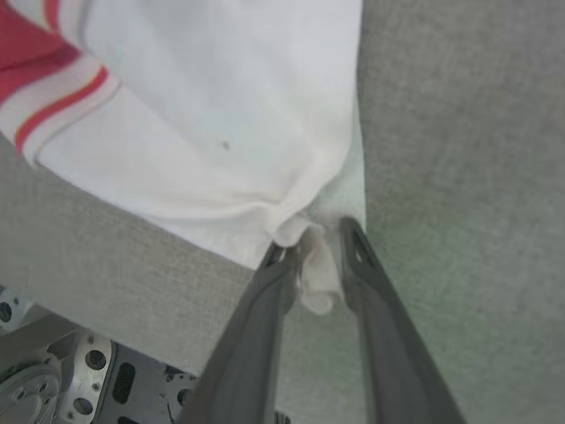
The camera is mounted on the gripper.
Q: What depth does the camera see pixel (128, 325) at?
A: 138 millimetres
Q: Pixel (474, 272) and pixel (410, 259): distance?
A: 26 millimetres
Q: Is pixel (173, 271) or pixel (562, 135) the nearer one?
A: pixel (562, 135)
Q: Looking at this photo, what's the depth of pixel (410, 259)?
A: 110 millimetres
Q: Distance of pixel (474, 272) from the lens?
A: 105 millimetres
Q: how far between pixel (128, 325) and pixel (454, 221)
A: 149 millimetres
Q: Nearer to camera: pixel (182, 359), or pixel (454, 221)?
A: pixel (454, 221)
